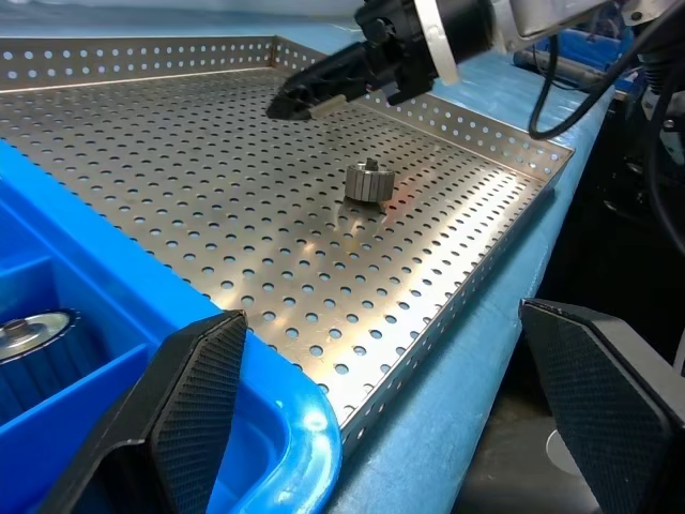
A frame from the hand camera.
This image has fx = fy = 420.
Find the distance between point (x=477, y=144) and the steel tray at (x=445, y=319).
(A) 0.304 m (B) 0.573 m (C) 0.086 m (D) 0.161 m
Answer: (A)
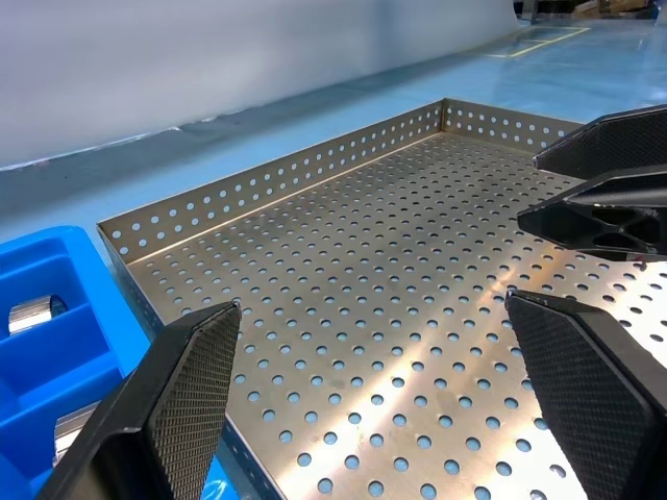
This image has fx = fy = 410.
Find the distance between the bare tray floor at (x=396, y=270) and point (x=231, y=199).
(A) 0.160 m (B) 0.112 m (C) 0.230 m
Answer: (A)
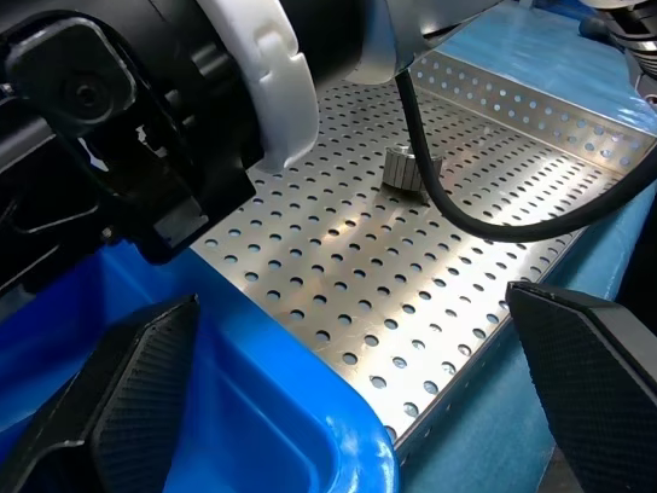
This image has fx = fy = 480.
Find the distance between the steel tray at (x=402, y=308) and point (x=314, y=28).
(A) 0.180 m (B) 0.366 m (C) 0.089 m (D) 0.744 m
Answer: (A)
